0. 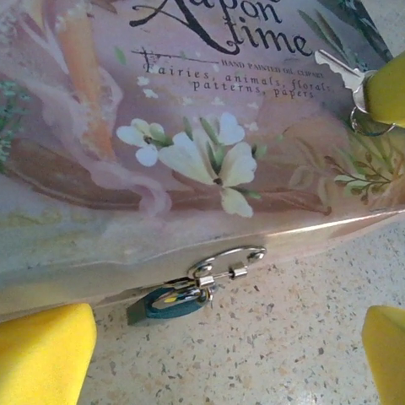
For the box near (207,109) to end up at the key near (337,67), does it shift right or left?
right
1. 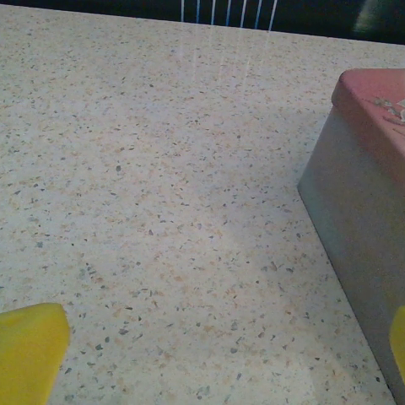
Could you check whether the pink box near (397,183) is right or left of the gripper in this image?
right
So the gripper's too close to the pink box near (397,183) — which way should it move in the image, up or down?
down
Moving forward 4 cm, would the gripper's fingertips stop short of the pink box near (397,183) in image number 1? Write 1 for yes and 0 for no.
1
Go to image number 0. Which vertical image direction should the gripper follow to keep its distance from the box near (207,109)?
down
